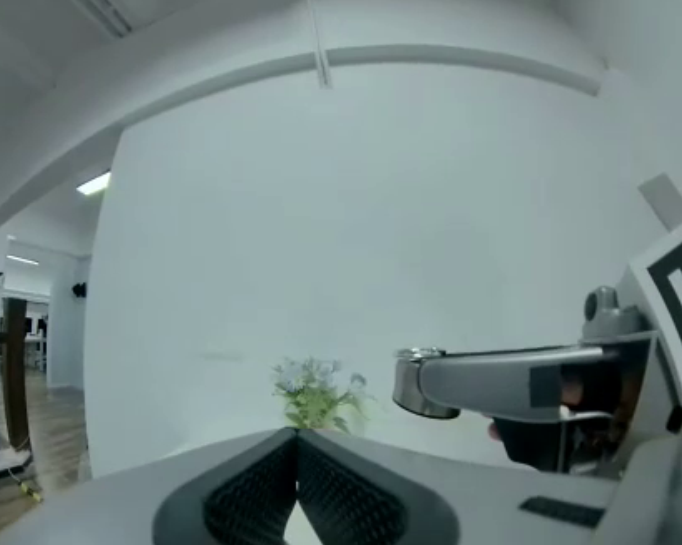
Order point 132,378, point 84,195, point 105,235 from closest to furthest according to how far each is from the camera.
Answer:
point 132,378, point 105,235, point 84,195

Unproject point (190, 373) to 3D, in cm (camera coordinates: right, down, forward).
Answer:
(-45.1, 30.3, 63.1)

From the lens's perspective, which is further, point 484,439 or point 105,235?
point 105,235

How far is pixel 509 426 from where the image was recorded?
0.446 feet

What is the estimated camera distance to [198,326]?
2.187ft

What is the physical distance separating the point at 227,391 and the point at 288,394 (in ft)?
0.825

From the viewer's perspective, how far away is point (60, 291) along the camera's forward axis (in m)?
2.719

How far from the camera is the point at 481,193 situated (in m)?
0.723

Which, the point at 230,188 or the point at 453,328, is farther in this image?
the point at 230,188

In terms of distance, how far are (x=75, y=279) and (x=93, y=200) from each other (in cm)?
174.2

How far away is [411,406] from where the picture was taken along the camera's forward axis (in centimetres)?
14.3

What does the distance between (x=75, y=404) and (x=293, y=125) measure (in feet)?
13.478

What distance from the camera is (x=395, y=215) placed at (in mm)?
717

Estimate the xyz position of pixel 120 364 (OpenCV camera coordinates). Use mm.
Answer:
(-786, 319, 647)

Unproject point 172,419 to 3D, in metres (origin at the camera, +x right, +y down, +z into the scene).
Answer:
(-0.524, 0.465, 0.593)

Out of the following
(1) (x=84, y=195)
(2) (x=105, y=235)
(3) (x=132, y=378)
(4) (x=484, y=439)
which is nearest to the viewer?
(4) (x=484, y=439)

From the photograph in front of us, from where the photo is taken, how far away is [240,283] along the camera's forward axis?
0.691 meters

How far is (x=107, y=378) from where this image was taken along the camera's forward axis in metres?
0.635

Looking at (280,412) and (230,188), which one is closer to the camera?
(280,412)

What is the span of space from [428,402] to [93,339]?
3.844 feet

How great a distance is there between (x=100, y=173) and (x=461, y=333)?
3.912 meters

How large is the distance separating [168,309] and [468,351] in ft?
2.926

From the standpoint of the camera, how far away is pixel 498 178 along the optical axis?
734 mm
